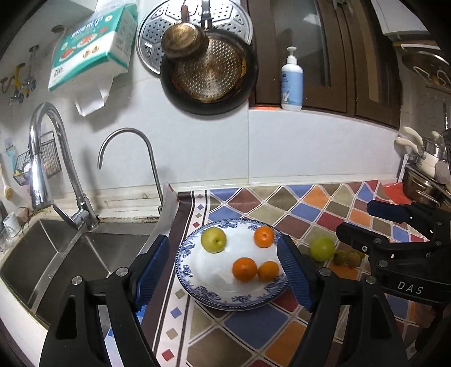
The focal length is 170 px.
* **width of the large orange @ (x=245, y=266) in scene:** 1.5 inches
* **true width of the green apple @ (x=213, y=240):** 1.8 inches
